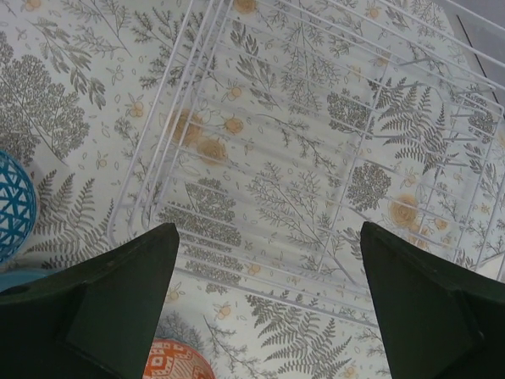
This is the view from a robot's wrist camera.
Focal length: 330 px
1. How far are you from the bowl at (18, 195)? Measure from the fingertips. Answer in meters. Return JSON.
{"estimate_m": 0.250}
